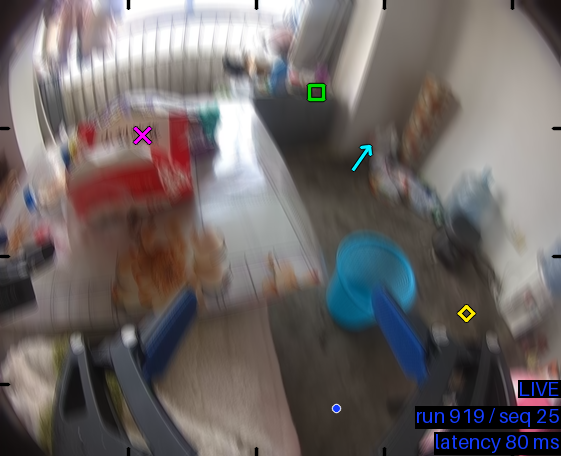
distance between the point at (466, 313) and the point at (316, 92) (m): 1.457
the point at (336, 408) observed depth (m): 0.453
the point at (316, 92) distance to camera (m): 1.086
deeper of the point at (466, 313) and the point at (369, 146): point at (369, 146)
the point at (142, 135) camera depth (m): 0.205
